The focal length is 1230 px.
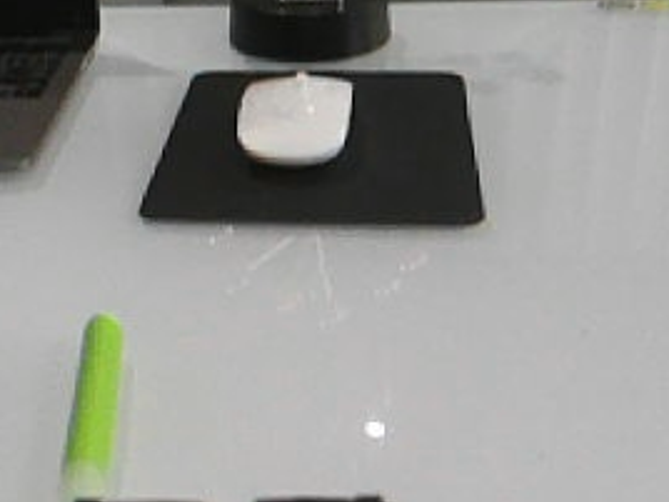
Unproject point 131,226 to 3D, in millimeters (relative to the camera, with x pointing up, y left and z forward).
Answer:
(12, 96, 577)

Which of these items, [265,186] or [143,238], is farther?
[265,186]

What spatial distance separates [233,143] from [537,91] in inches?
7.54

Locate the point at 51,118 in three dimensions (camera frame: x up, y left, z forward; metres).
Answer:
(0.074, 0.157, 0.672)

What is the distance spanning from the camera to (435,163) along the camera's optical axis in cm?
63.9

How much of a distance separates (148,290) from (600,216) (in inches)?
8.51

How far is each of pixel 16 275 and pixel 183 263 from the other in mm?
74

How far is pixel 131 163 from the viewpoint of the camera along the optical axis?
2.107 ft

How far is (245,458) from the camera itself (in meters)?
0.420

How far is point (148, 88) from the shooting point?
0.740 m

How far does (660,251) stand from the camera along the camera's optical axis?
1.837 ft

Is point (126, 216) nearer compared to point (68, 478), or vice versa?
point (68, 478)

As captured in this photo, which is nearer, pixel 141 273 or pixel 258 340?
pixel 258 340

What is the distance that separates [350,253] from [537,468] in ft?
0.536

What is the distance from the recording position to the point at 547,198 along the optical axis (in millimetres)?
606

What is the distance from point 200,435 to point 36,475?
5.9 cm

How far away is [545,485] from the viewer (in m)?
0.412

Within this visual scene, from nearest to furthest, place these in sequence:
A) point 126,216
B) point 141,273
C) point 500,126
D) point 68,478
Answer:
point 68,478 < point 141,273 < point 126,216 < point 500,126

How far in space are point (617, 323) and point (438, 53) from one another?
331 mm

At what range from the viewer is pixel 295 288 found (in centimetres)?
52.6

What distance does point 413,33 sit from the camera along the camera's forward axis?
0.829 m

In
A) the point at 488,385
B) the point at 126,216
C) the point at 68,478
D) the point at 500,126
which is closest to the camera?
the point at 68,478

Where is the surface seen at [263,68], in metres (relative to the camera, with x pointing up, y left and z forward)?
(0.115, 0.045, 0.776)
